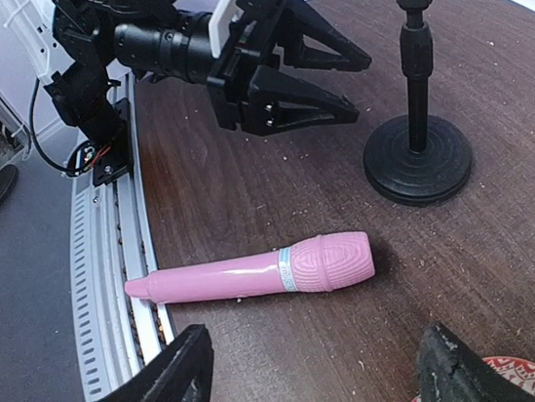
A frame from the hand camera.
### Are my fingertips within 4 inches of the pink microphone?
no

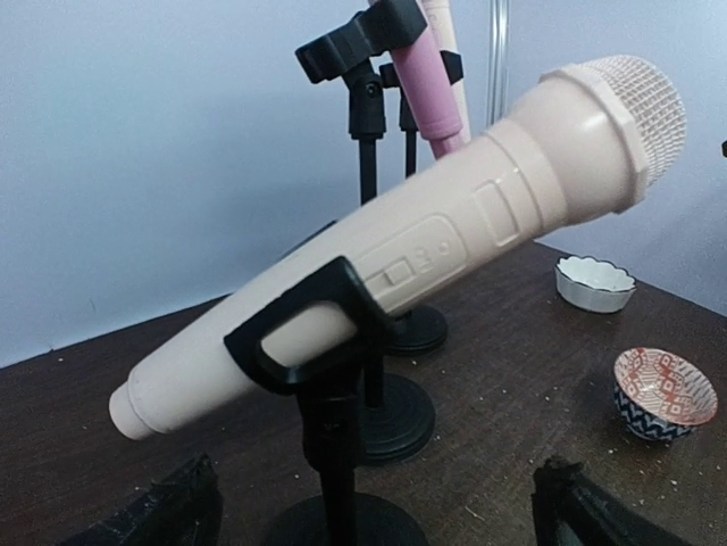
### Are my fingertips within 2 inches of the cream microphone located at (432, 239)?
no

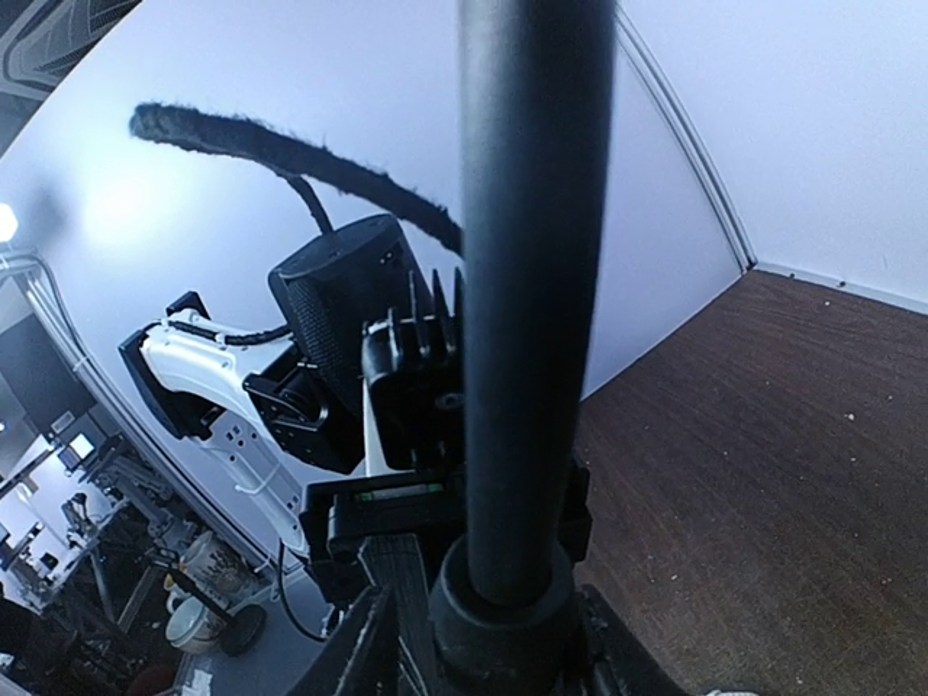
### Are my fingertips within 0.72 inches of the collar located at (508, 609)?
no

